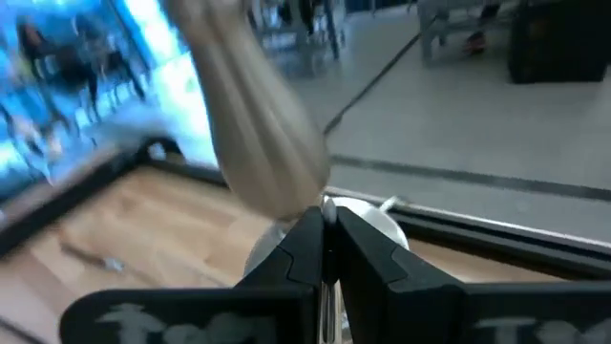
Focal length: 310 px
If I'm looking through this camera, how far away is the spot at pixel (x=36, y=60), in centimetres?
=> Approximately 314.5 centimetres
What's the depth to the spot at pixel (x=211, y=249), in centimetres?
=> Approximately 32.4 centimetres
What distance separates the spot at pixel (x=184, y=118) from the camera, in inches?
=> Approximately 121.3 inches
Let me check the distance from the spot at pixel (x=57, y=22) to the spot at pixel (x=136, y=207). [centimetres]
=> Approximately 403.4 centimetres
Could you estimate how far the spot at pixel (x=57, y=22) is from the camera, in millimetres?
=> Approximately 3259 millimetres
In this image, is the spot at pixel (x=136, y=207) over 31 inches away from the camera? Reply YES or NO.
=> NO
